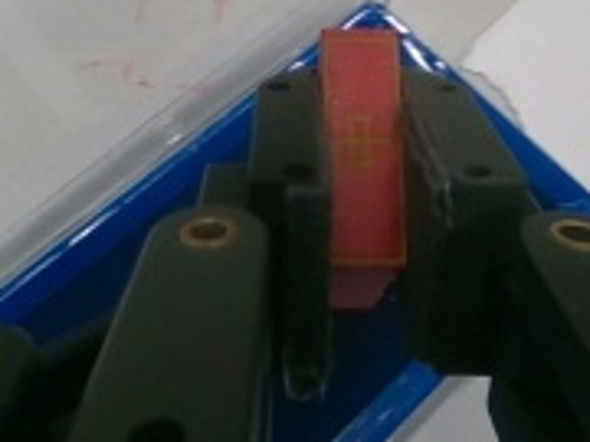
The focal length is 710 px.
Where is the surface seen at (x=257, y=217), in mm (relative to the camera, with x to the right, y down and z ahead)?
(-4, 0, 83)

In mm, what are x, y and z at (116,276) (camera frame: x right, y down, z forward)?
(-41, 13, 165)

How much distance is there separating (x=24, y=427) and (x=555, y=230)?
5.9 cm

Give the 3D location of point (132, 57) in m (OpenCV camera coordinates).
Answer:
(-0.046, -0.046, 0.200)

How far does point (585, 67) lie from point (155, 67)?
12.6 cm

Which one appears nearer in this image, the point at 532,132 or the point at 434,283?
the point at 434,283

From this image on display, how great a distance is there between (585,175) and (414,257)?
0.119m

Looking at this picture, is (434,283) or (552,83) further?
(552,83)

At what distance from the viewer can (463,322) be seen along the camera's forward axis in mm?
90

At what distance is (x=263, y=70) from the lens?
0.662 feet

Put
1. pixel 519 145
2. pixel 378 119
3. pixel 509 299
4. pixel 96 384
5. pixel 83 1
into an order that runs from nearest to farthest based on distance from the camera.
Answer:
pixel 96 384
pixel 509 299
pixel 378 119
pixel 519 145
pixel 83 1

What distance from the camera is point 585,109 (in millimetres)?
204

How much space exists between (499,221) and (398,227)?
0.069 feet

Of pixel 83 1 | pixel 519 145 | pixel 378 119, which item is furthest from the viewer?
pixel 83 1

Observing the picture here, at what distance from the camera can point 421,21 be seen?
0.211 m

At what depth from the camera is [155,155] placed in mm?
191

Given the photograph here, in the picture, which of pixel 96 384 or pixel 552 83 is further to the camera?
pixel 552 83

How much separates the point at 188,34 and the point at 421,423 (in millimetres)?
124

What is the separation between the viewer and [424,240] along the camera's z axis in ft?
0.306

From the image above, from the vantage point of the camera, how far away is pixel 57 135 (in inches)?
7.51

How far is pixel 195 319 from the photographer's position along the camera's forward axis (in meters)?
0.067

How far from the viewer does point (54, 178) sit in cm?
18.7
